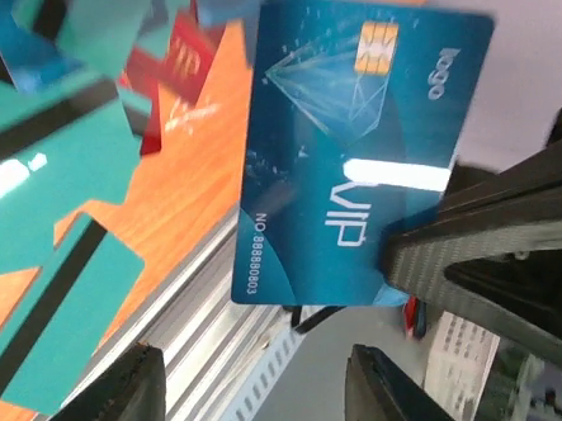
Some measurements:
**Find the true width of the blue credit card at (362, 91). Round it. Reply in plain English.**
The blue credit card at (362, 91) measures 5 cm across.

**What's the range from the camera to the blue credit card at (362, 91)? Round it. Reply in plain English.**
As far as I can tell, the blue credit card at (362, 91) is 12 cm from the camera.

